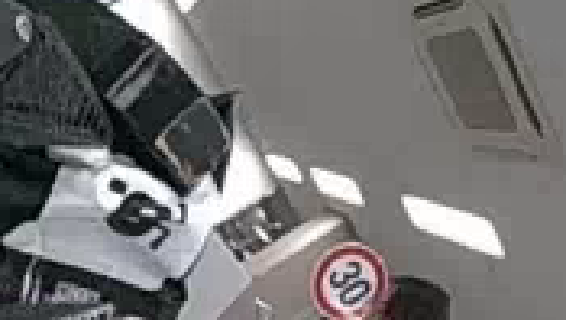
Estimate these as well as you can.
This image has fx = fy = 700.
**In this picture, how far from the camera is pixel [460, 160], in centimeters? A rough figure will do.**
Around 402 cm.

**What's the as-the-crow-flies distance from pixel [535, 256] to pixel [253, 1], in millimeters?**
Roughly 3167 mm.

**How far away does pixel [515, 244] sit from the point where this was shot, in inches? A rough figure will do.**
The depth is 154 in.

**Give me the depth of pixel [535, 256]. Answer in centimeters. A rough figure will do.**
Maybe 378 cm.

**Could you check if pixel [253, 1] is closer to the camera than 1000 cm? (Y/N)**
Y.

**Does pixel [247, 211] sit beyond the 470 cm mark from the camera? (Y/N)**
Y.

